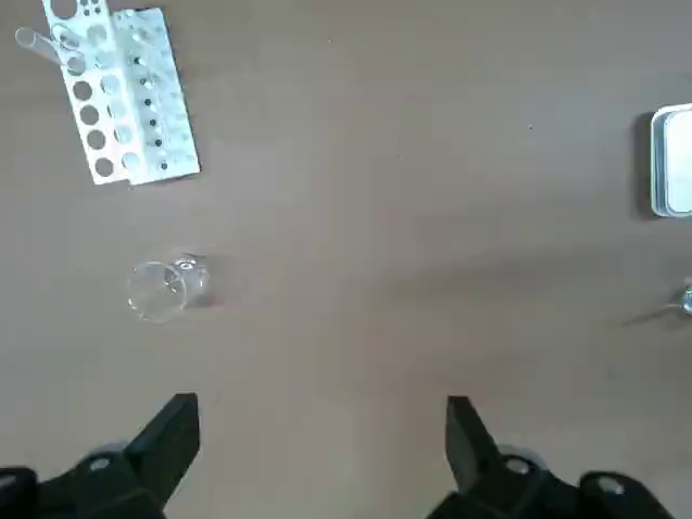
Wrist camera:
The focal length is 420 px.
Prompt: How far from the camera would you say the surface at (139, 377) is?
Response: 65.0 cm

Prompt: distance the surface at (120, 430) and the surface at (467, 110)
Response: 71.9 cm

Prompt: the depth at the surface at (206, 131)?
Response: 59.2 cm

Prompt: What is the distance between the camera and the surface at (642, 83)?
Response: 57.7 cm

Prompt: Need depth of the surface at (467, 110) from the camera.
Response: 58.5 cm

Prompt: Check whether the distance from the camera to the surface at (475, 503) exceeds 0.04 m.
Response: yes

